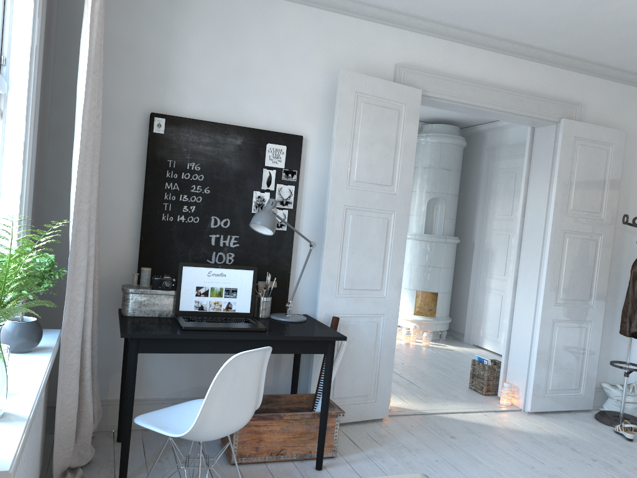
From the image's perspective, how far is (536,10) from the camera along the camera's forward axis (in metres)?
3.48

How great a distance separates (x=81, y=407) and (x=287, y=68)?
2326 millimetres

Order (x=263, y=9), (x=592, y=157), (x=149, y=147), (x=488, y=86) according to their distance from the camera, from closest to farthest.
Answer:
1. (x=149, y=147)
2. (x=263, y=9)
3. (x=488, y=86)
4. (x=592, y=157)

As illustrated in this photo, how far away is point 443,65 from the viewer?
13.0 ft

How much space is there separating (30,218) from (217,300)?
3.50 feet

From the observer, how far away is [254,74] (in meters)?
3.48

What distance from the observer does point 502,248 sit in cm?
659

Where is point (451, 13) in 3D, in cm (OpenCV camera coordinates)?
(88, -156, 364)

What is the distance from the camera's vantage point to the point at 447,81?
3940mm

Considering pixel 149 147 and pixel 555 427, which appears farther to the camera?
pixel 555 427

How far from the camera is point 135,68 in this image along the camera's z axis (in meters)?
3.23

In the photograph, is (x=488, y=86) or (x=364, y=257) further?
(x=488, y=86)

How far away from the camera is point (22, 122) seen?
7.42 ft

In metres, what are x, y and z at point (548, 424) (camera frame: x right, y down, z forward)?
(1.76, 1.34, 4.21)

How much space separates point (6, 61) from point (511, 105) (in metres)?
3.34

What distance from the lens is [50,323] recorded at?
3.18m

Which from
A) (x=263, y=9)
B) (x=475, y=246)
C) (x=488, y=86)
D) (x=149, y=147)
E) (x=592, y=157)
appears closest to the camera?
(x=149, y=147)

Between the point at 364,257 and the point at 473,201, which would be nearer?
the point at 364,257

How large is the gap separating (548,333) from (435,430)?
1.30 metres

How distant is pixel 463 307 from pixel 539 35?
4.14 m

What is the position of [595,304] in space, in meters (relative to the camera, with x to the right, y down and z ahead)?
(2.28, 0.46, 4.55)

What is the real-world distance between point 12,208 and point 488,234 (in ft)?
18.7

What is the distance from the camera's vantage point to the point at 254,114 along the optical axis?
3502 mm
